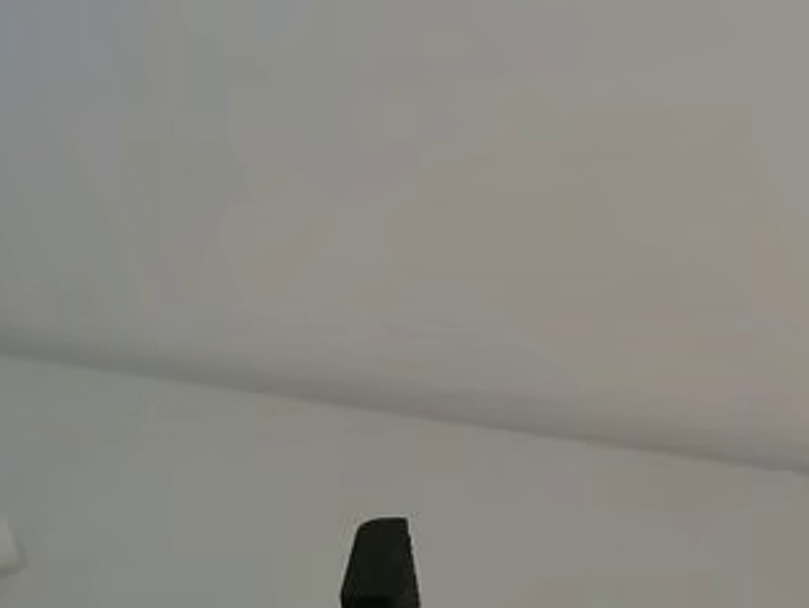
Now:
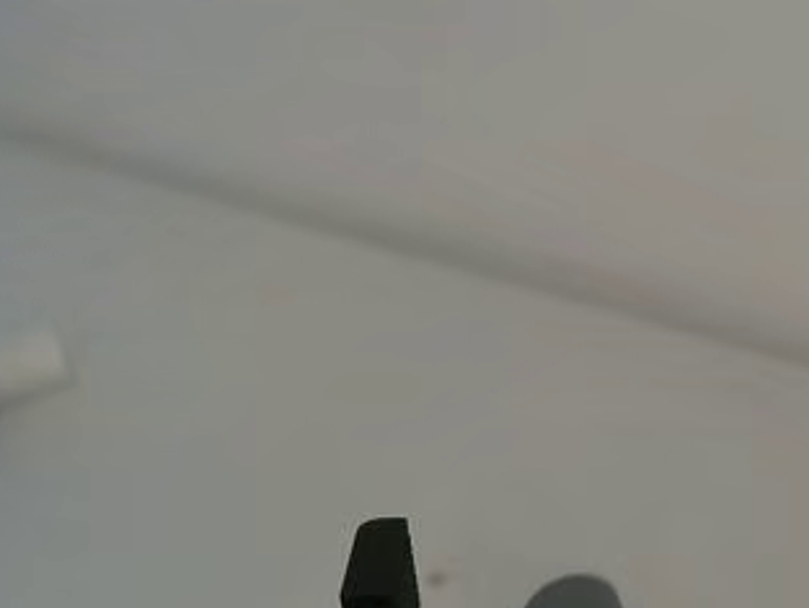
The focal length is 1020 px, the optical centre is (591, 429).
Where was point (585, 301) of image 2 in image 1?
[506, 436]
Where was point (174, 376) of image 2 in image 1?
[121, 547]
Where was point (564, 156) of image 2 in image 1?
[472, 306]
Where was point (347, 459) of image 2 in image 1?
[292, 604]
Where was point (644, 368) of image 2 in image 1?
[566, 490]
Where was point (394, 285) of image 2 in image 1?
[325, 441]
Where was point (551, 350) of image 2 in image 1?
[478, 484]
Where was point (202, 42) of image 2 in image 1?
[129, 240]
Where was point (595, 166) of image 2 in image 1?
[501, 312]
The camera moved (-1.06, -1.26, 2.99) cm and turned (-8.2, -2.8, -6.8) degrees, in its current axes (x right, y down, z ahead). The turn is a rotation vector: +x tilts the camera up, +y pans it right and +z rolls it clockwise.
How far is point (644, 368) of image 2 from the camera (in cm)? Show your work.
Match in image 1: (566, 490)
Lens distortion: small
With the camera's turn undone = (566, 490) rotated by (8.2, 2.8, 6.8) degrees = (617, 344)
Disparity in x = 617 - 644 = -27 px
Pixels from centre = 617 - 591 = 26 px
Depth = (focal length * move right - pixels from centre * move ahead) / disparity = (1020 * (-1.06) - 26 * 2.99) / (-27) = (-1081.2 - 77.74) / (-27) = -1158.94 / (-27) = 42.9 cm
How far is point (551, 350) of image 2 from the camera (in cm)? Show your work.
Match in image 1: (478, 484)
Lens distortion: small
With the camera's turn undone = (478, 484) rotated by (8.2, 2.8, 6.8) degrees = (531, 327)
Disparity in y = 327 - 350 = -23 px
Pixels from centre = 327 - 429 = -102 px
Depth = (focal length * move down - pixels from centre * move ahead) / disparity = (1020 * (-1.26) - (-102) * 2.99) / (-23) = (-1285.2 - (-304.98)) / (-23) = -980.22 / (-23) = 42.6 cm
